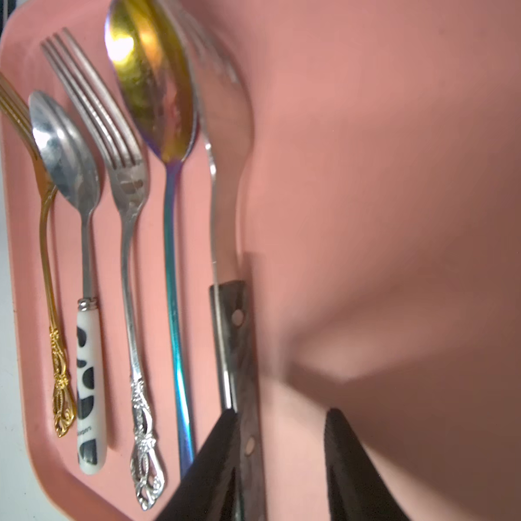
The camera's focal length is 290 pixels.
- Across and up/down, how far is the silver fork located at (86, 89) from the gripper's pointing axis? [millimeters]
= 88 to the left, 92 up
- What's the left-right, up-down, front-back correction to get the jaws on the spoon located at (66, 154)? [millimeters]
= 105 to the left, 66 up, 84 forward
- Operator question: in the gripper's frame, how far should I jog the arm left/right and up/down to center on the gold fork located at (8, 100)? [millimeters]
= 150 to the left, 88 up
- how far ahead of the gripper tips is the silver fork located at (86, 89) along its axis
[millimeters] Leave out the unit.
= 86
